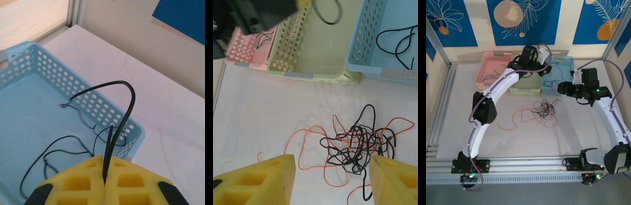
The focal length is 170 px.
> What is the Euclidean distance from the gripper fingertips to the knot near <358, 144>?
about 0.231 m
